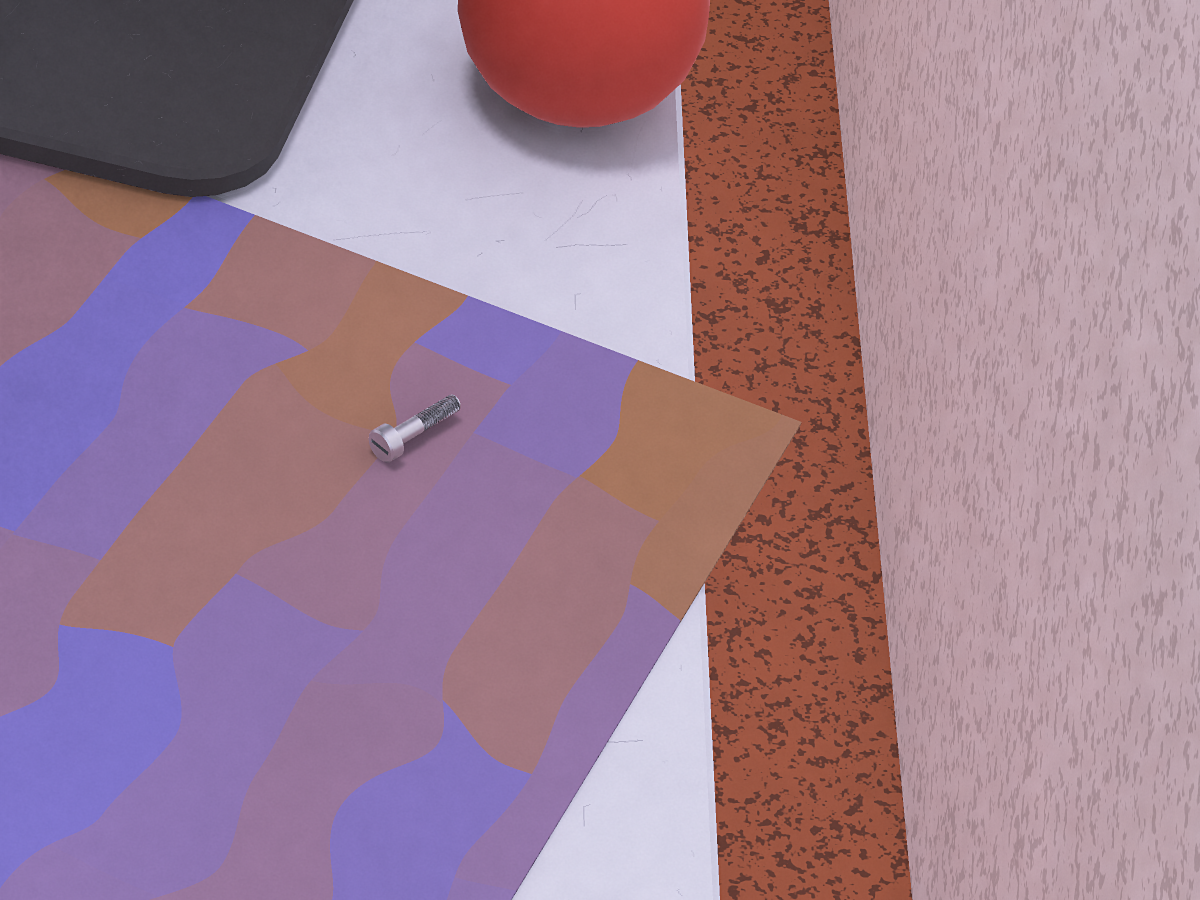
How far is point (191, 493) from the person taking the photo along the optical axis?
100.3cm

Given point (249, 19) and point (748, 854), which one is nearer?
point (249, 19)

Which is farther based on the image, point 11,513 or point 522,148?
point 522,148

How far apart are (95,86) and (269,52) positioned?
0.171 ft

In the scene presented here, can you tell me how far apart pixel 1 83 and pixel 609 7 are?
0.564ft

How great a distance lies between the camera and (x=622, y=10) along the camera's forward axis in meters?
1.080

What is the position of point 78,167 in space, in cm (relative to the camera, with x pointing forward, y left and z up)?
(108.3, 14.4, 7.8)

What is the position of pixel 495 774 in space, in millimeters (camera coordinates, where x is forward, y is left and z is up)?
(946, 25, -78)

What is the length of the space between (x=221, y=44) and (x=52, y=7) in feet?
0.165

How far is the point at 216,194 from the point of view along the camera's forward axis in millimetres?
1083

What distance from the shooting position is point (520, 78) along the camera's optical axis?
3.584 ft

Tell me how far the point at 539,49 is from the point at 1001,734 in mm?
738

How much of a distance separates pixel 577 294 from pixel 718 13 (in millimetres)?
1406

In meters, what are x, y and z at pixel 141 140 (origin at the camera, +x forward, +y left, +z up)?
(1.084, 0.127, 0.086)

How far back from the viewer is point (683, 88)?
2.401 metres

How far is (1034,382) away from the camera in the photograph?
5.676ft

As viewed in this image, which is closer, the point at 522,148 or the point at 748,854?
the point at 522,148

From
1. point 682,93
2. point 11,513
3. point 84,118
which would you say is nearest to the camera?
point 11,513

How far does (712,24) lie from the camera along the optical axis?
2.449m

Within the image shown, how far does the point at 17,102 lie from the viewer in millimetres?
1090

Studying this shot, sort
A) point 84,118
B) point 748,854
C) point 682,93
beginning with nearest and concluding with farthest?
point 84,118 < point 748,854 < point 682,93

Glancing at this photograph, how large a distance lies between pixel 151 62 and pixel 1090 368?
1.992 feet

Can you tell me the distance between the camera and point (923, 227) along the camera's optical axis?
2.056 m
